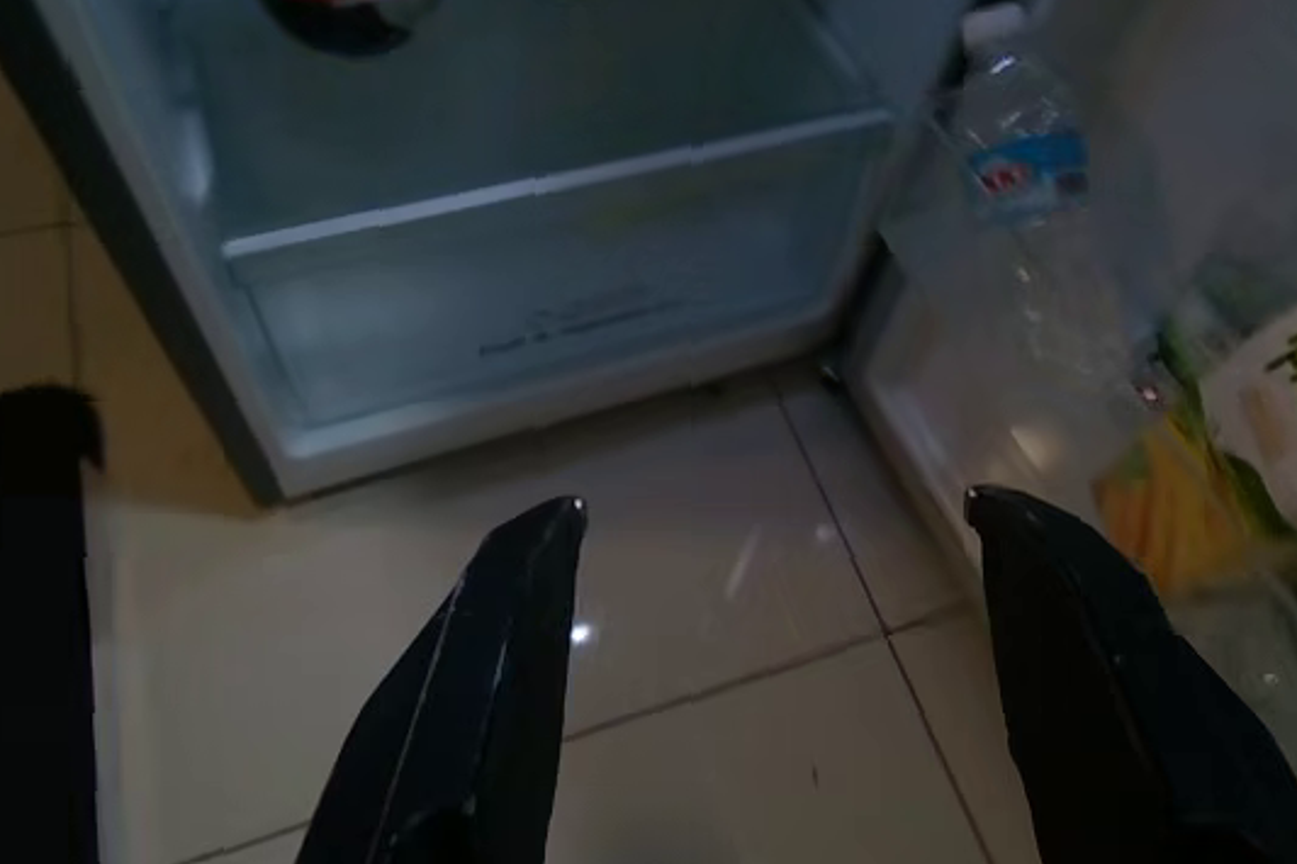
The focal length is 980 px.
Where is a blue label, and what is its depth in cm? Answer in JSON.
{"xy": [1035, 174], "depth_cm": 42.2}
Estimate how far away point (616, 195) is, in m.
0.557
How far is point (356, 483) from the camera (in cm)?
70.8
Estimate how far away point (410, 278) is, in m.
0.555
